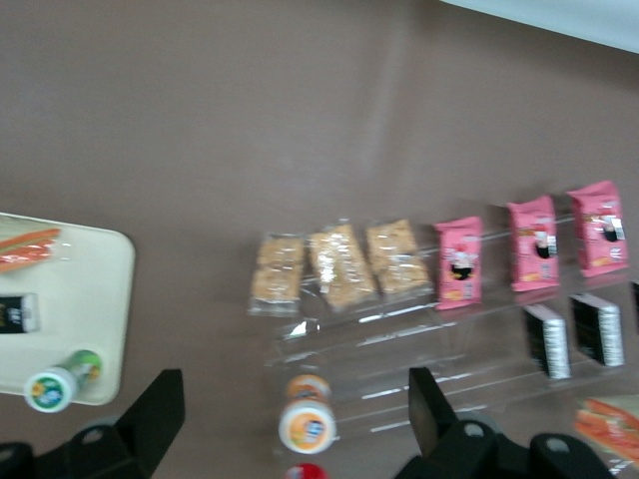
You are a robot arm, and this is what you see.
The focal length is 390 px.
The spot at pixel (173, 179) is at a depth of 55 cm.
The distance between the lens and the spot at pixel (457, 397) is 59 cm.
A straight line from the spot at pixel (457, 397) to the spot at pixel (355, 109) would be 46 cm long.
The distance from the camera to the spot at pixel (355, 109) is 55 cm.
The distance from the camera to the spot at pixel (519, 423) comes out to 60 cm.
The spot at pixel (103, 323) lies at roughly 57 cm from the camera.
